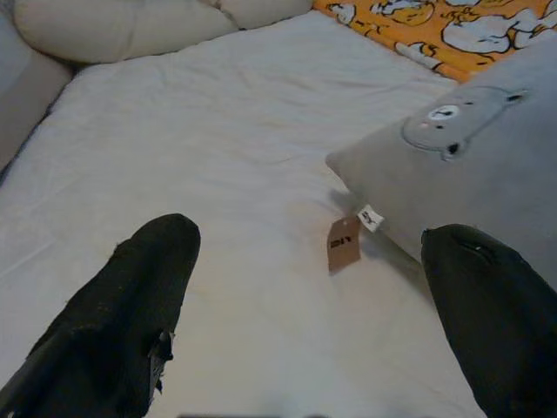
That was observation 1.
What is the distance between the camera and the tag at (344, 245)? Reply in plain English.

The scene depth at the tag at (344, 245) is 32.6 centimetres.

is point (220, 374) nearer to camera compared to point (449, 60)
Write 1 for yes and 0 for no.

1

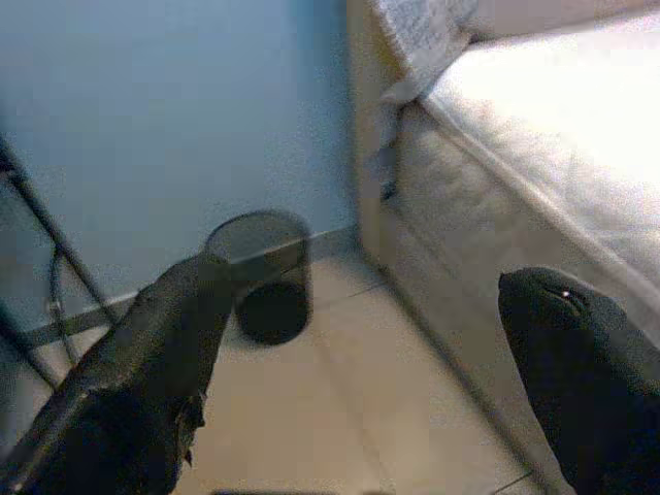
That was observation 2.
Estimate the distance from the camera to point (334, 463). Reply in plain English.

The distance from the camera to point (334, 463) comes out to 80.9 centimetres.

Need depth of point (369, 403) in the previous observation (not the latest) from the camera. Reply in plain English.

Relative to the camera, point (369, 403) in the previous observation (not the latest) sits at a depth of 24.4 centimetres.

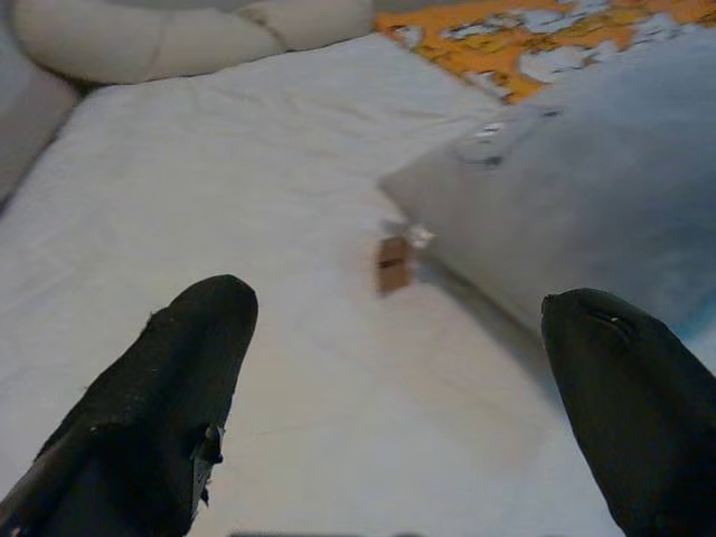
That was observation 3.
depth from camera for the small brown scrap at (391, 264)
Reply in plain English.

Seen from the camera, the small brown scrap at (391, 264) lies at a depth of 39.4 centimetres.

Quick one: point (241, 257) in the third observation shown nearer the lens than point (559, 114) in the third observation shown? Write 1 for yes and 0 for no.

0

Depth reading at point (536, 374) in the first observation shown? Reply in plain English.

Along the camera's viewing axis, point (536, 374) in the first observation shown is 6.1 centimetres out.

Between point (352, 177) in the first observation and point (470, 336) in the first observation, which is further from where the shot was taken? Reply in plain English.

Of point (470, 336) in the first observation and point (352, 177) in the first observation, the more distant from the viewpoint is point (352, 177) in the first observation.

